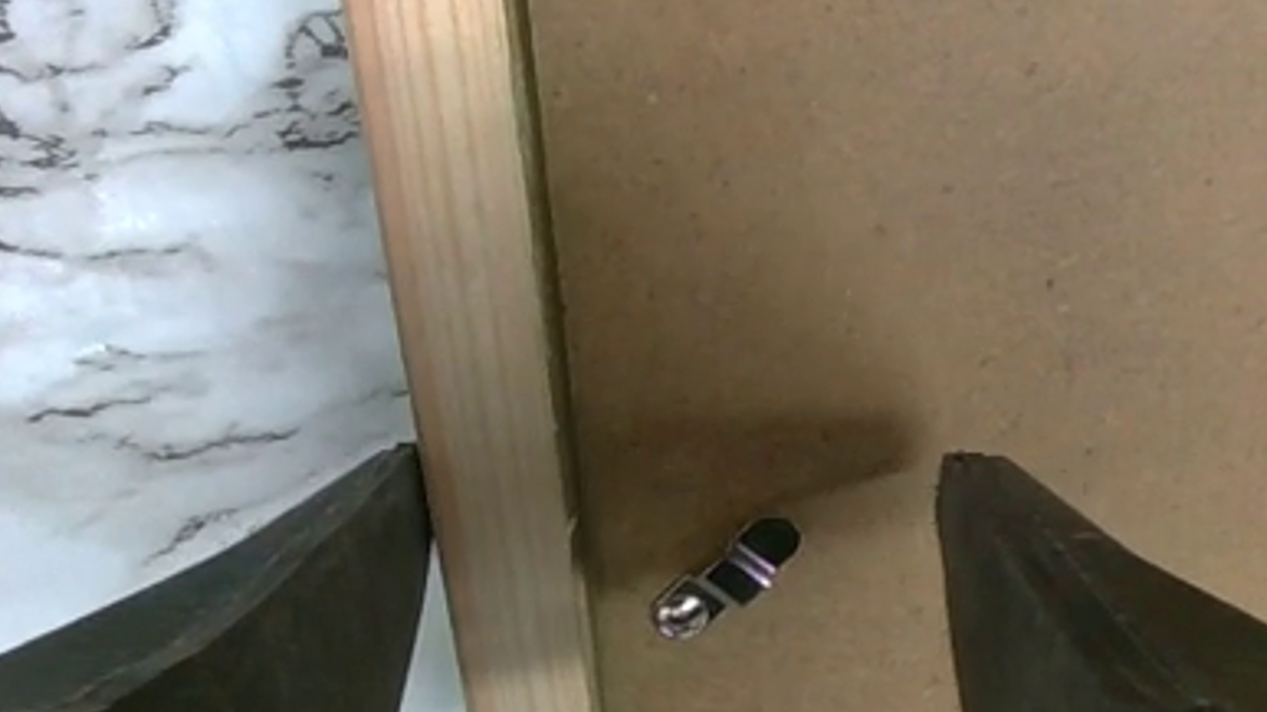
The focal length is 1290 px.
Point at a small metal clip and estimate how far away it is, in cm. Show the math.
Position in the image: (766, 543)
Edge pixels: (661, 631), (794, 529)
Size in pixels = √((794 - 661)² + (631 - 529)²) = 168 px
Actual size ≈ 2.2 cm
Distance from the camera = focal length × actual size / size in pixels = 1290 × 2.2 / 168 = 16.9 cm
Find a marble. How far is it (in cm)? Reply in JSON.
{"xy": [44, 313], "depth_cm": 14.6}
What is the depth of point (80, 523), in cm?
15.7
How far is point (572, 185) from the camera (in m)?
0.145
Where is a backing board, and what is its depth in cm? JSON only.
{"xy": [1160, 1], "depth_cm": 14.8}
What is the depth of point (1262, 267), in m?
0.164
